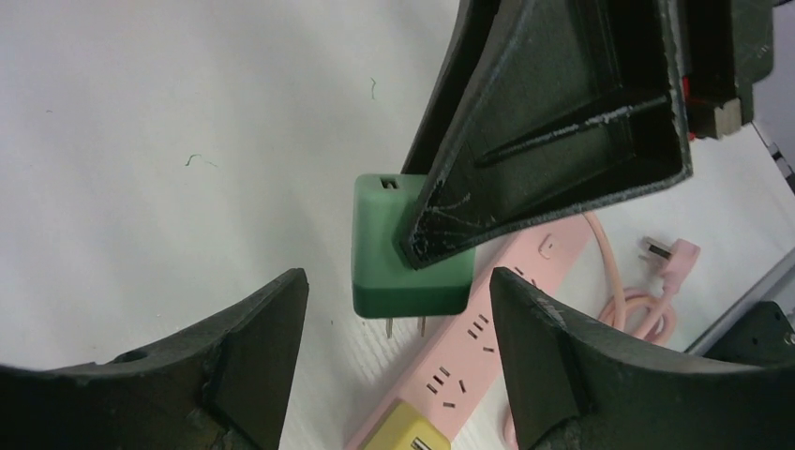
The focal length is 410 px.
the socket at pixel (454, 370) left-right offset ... right 3.3 cm
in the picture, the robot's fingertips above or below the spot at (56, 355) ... above
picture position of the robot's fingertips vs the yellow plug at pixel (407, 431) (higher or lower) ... higher
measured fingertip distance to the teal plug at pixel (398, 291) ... 1.9 cm
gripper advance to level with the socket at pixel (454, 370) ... 0.8 cm
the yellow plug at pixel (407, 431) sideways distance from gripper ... right 0.3 cm
